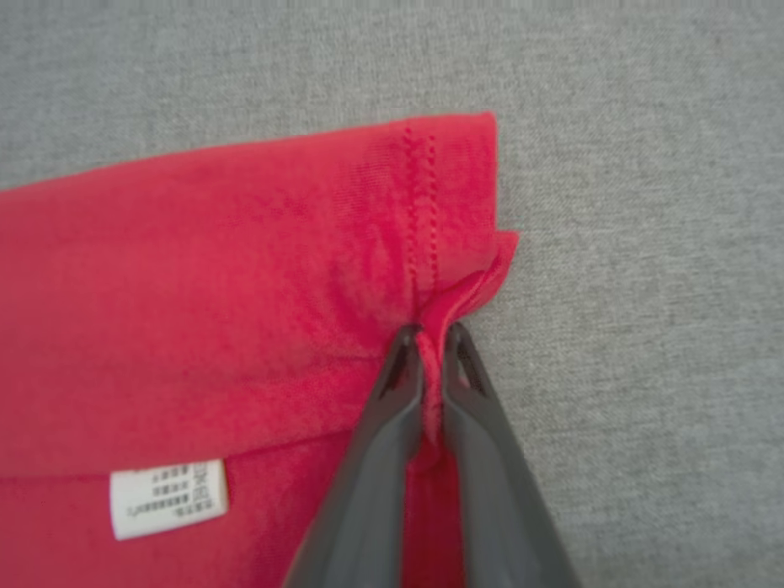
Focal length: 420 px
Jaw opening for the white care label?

0.013m

